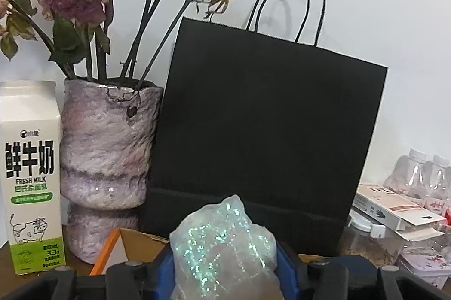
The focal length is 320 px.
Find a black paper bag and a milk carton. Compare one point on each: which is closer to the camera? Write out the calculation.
Black paper bag: at (271, 121), depth ≈ 35.8 cm
Milk carton: at (28, 109), depth ≈ 29.1 cm
Compare the depths: 29.1 < 35.8
Closer to the camera: milk carton
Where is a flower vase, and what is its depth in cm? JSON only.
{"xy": [104, 144], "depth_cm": 33.1}
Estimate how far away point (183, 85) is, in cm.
34.1
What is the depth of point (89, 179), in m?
0.34
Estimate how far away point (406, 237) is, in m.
0.36
